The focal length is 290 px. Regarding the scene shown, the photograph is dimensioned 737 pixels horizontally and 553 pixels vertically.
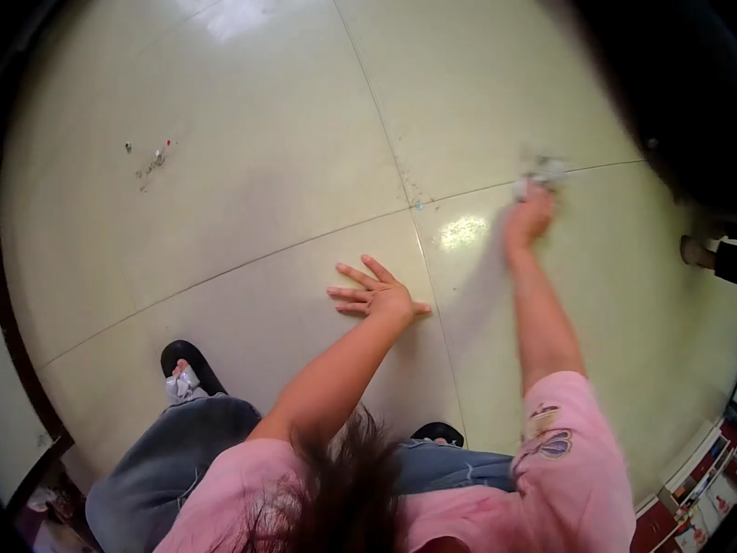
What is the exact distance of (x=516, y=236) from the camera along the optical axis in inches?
15.61

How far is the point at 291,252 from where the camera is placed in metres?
0.450

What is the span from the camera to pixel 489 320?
458mm

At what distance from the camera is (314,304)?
463mm

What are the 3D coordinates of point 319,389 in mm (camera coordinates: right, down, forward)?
(-48, 109, 258)

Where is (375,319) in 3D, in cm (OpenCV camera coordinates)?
(0.9, 5.3, 34.8)

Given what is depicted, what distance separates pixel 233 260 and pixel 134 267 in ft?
0.853

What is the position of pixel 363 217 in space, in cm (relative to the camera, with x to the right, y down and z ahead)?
(-0.9, -9.2, 43.6)

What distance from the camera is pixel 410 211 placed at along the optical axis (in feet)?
1.427

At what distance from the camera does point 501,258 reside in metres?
0.438

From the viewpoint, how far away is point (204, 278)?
1.515 ft

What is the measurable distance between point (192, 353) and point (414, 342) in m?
0.428

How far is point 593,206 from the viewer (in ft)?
1.331

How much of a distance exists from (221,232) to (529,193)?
1.735ft

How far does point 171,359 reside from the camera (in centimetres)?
44.7
